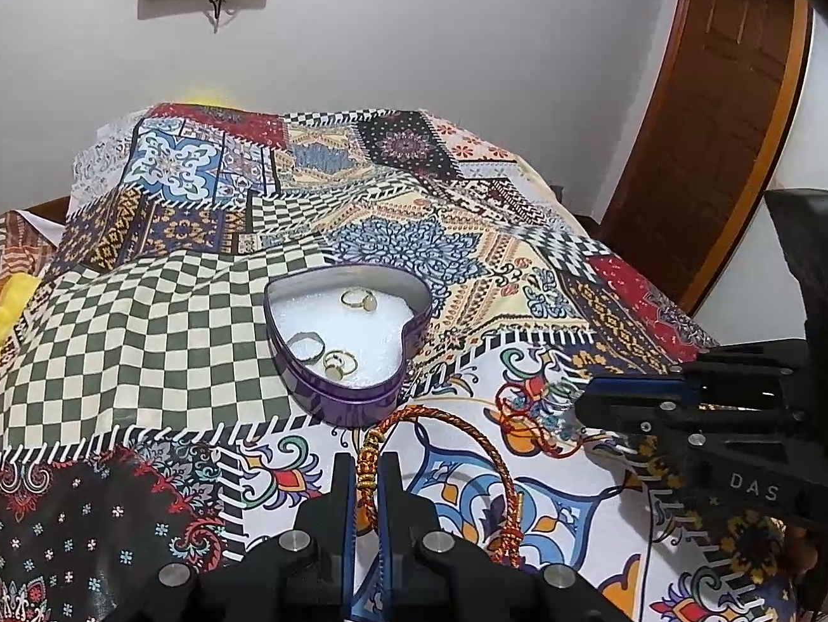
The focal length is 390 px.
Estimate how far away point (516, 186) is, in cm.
59.4
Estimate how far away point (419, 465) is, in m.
0.176
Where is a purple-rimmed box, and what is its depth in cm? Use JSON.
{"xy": [341, 406], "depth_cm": 19.4}
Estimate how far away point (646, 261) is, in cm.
155.8
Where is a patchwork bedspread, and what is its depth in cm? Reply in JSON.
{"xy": [144, 435], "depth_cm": 18.0}
